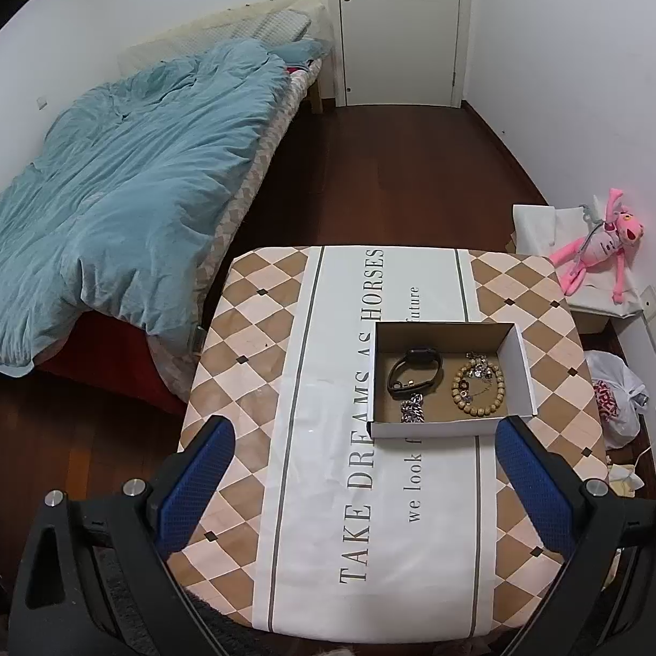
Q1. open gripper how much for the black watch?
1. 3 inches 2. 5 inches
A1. 1. 3 inches

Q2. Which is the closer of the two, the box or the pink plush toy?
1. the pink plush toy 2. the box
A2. 2. the box

